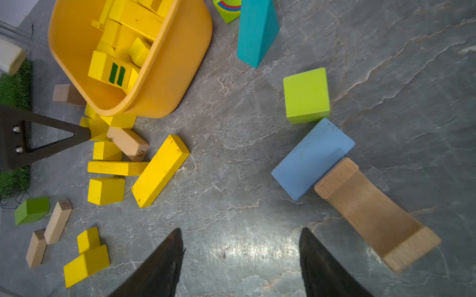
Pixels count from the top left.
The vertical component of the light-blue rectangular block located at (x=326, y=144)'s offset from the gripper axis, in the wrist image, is 0.031 m up.
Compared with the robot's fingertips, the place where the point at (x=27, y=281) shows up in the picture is lower.
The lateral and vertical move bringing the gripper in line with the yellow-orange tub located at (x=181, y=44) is 0.057 m to the left and 0.096 m up.
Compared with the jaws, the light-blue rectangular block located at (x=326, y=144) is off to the right.
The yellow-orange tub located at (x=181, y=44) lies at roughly 0.160 m from the camera.
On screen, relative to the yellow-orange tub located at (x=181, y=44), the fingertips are lower.
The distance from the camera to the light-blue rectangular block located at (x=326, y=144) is 0.126 m.
